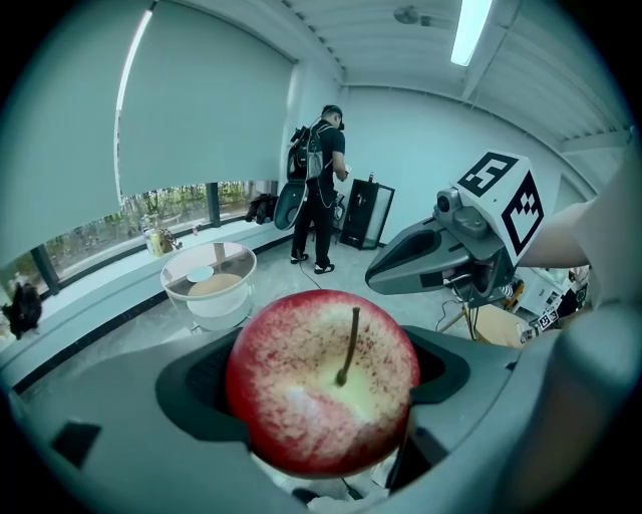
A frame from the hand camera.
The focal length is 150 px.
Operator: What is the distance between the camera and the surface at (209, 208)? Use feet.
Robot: 4.9 ft
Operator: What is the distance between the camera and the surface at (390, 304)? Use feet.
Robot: 5.2 ft
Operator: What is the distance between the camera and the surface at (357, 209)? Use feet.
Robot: 8.4 ft
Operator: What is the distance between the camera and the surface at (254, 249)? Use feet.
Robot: 6.4 ft
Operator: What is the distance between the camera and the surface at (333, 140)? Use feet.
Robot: 3.9 ft
